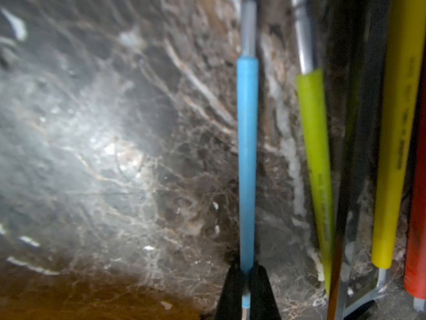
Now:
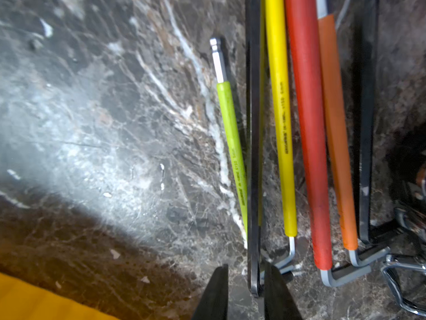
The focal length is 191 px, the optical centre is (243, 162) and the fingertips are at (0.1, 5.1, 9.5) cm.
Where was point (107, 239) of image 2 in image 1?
[155, 292]
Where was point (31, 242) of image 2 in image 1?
[70, 306]
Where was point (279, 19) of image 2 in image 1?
out of view
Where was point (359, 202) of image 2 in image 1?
out of view
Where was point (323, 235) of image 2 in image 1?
out of view
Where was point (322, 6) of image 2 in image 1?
out of view
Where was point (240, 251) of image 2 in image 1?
[312, 285]
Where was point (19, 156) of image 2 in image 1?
[30, 219]
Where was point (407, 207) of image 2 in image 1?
out of view
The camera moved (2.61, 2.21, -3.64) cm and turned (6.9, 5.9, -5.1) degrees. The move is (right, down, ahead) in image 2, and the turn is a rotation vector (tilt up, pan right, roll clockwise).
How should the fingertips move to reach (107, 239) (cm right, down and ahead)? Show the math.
Same point in image 1: (155, 292)
Lens distortion: small
With the camera's turn undone = (155, 292) rotated by (-6.9, -5.9, 5.1) degrees = (105, 328)
Disparity in y = 328 - 239 = 89 px
Pixels from centre = 328 - 162 = 166 px
Depth = (focal length · move down - pixels from centre · move ahead) / disparity = (191 · 2.21 - 166 · (-3.64)) / 89 = (422.11 - (-604.24)) / 89 = 1026.35 / 89 = 11.5 cm
Right of the camera ≈ -8.2 cm
Down from the camera ≈ 4.3 cm
Offset = (right, down, depth) - fingertips = (-8.2, 4.3, 11.5) - (0.1, 5.1, 9.5) = (-8.3, -0.8, 2.0) cm
Would closing now pinch that exact spot? no
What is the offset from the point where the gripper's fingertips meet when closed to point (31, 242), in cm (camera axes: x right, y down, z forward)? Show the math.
Same point in image 1: (70, 306)
Lens distortion: small
With the camera's turn undone = (70, 306) rotated by (-6.9, -5.9, 5.1) degrees = (-10, 346)
Disparity in y = 346 - 242 = 104 px
Pixels from centre = 346 - 162 = 184 px
Depth = (focal length · move down - pixels from centre · move ahead) / disparity = (191 · 2.21 - 184 · (-3.64)) / 104 = (422.11 - (-669.76)) / 104 = 1091.87 / 104 = 10.5 cm
Right of the camera ≈ -11.8 cm
Down from the camera ≈ 4.1 cm
Offset = (right, down, depth) - fingertips = (-11.8, 4.1, 10.5) - (0.1, 5.1, 9.5) = (-11.9, -1.0, 1.0) cm
Would closing now pinch that exact spot? no
